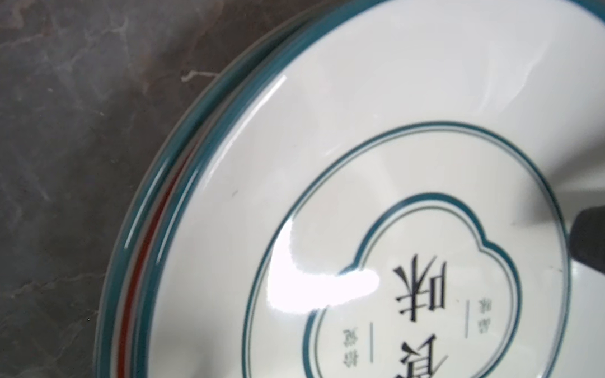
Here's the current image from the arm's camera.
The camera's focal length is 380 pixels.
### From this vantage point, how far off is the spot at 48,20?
8.9 cm

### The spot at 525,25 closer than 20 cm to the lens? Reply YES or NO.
YES

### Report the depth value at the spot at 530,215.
15.4 cm

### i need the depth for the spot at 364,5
10.3 cm

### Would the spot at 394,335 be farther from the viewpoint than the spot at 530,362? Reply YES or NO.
NO

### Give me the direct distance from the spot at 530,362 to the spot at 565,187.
6.1 cm

